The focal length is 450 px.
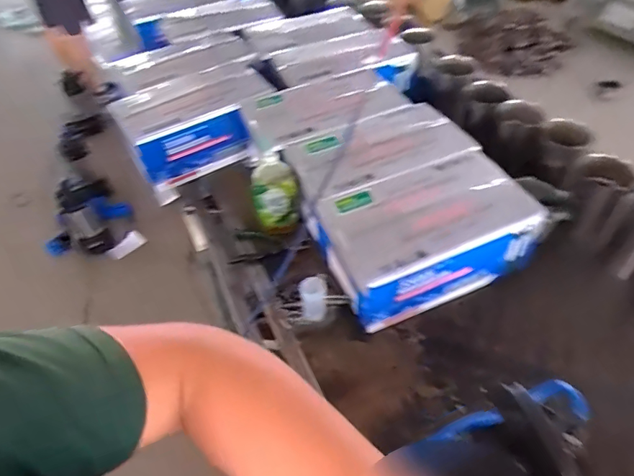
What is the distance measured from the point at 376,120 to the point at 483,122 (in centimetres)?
33.0

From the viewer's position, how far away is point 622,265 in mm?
997

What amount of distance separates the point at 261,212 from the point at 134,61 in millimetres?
793

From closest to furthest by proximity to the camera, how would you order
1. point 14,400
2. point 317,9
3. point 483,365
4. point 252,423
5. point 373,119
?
1. point 14,400
2. point 252,423
3. point 483,365
4. point 373,119
5. point 317,9

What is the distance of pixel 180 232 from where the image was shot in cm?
234.6

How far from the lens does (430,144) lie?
1046mm

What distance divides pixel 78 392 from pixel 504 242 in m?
0.800

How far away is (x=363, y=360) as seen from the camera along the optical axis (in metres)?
0.867

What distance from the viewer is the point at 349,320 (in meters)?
0.915

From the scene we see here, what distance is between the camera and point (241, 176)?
4.709ft

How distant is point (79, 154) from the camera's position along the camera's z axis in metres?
2.351

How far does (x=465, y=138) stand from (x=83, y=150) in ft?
6.644

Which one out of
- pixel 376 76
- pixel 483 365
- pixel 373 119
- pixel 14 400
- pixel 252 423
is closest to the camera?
pixel 14 400

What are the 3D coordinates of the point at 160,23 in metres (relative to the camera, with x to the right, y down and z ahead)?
(-0.575, -0.789, 1.729)

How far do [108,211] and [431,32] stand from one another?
176.2 centimetres

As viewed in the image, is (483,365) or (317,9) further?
(317,9)

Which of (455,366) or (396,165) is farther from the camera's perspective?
(396,165)

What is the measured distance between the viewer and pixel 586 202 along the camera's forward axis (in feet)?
3.426

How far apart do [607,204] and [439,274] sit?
466 mm

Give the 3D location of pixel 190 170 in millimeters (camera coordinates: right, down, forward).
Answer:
(-355, -188, 1291)

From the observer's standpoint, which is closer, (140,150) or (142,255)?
(140,150)

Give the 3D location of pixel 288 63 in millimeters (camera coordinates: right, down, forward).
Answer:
(-85, -523, 1390)

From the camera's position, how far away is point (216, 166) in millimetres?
1314
